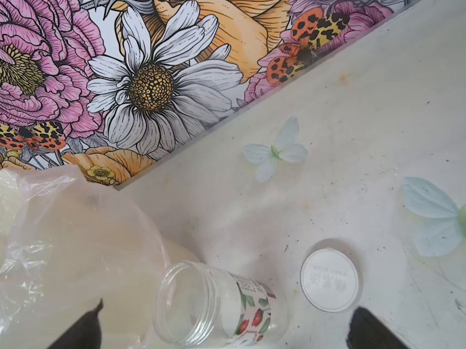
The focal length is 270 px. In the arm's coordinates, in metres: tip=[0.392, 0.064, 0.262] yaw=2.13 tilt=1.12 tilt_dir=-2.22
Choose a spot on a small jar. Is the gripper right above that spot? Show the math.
Small jar: at (215, 308)
Going straight down, the gripper lands at: (373, 335)
Error right in the picture ≈ -0.090 m
Error up in the picture ≈ 0.016 m
Picture right, in the arm's axes = (cos(yaw), sin(yaw)) = (cos(2.13), sin(2.13)) = (-0.531, 0.848)
Picture up, in the arm's axes = (-sin(yaw), cos(yaw)) = (-0.848, -0.531)
Move = error right × picture right + error up × picture up = -0.090 × (-0.531, 0.848) + 0.016 × (-0.848, -0.531) = (0.034, -0.085) m
New position = tip + move = (0.392, 0.064) + (0.034, -0.085) = (0.426, -0.021) m
Length of the move = √(0.034² + (-0.085)²) = 0.092 m
Lined up (within 0.02 m)? 0.092 ≥ 0.02, so no
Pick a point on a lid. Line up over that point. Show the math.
Lid: at (330, 280)
Going straight down, the gripper lands at: (373, 335)
Error right in the picture ≈ -0.031 m
Error up in the picture ≈ 0.051 m
Picture right, in the arm's axes = (cos(yaw), sin(yaw)) = (cos(2.13), sin(2.13)) = (-0.531, 0.848)
Picture up, in the arm's axes = (-sin(yaw), cos(yaw)) = (-0.848, -0.531)
Move = error right × picture right + error up × picture up = -0.031 × (-0.531, 0.848) + 0.051 × (-0.848, -0.531) = (-0.027, -0.053) m
New position = tip + move = (0.392, 0.064) + (-0.027, -0.053) = (0.365, 0.011) m
Length of the move = √((-0.027)² + (-0.053)²) = 0.059 m
Already lined up (within 0.02 m)? 0.059 ≥ 0.02, so no
